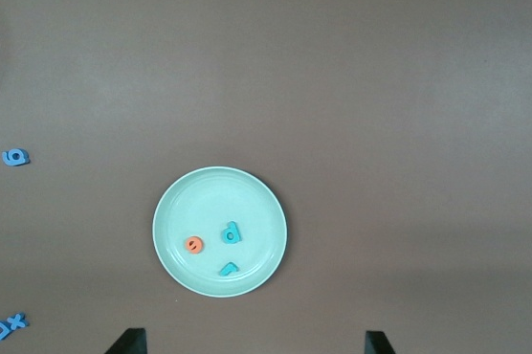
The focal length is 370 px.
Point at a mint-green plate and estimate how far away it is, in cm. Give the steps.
Position in the image: (214, 197)
Edges: (153, 232), (286, 232)
Apparent size = 286 − 153 = 133 px
True size ≈ 19.8 cm
Depth = focal length × true size / apparent size = 370 × 19.8 / 133 = 55.1 cm
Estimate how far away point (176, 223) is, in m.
0.563
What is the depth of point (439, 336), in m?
0.589
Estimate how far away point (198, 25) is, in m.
0.523
